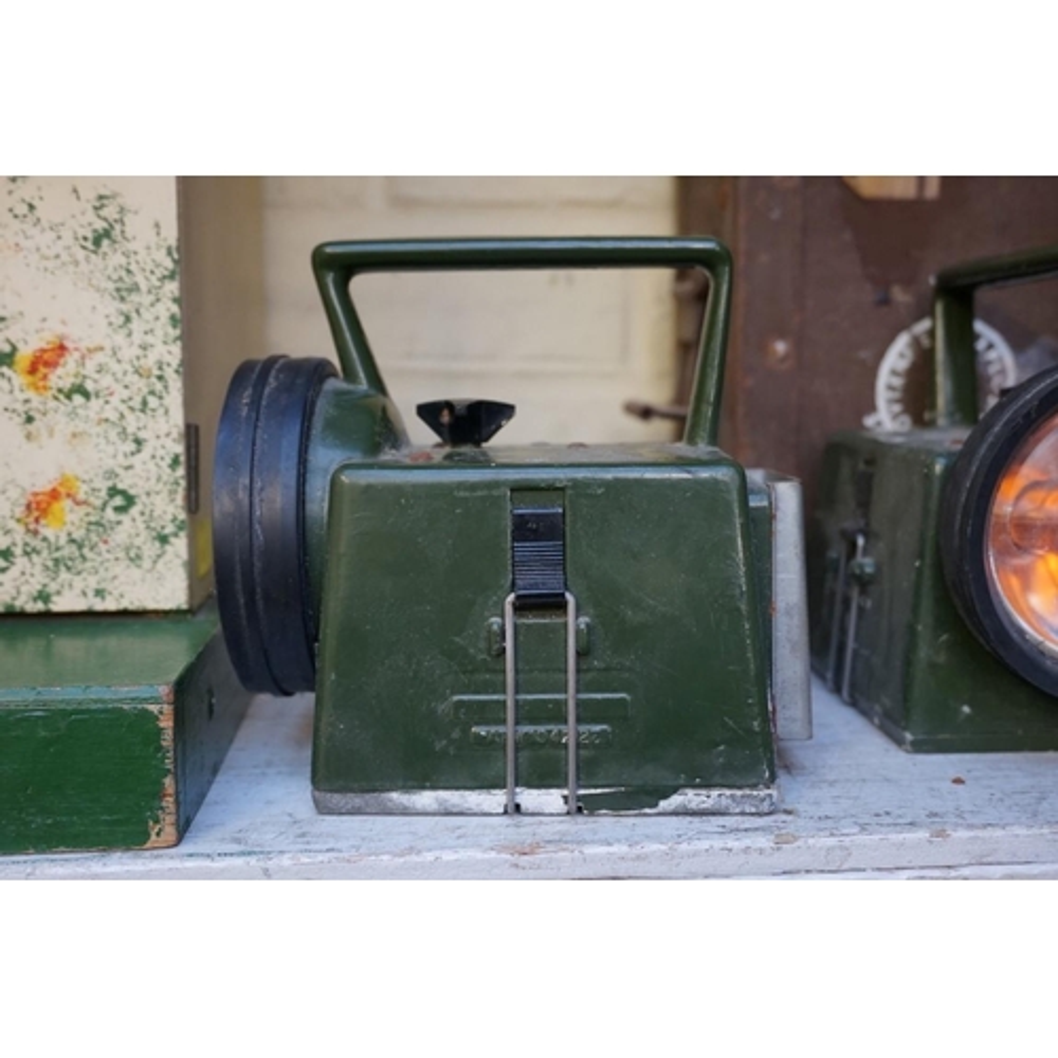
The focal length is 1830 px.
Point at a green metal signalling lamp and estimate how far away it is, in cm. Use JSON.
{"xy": [511, 578], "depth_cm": 64.7}
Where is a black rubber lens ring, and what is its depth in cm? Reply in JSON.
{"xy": [265, 523], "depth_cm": 66.3}
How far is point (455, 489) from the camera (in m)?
0.646
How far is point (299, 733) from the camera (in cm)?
76.5
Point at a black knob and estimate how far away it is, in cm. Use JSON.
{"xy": [466, 420], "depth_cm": 71.7}
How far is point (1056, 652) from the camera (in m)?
0.690
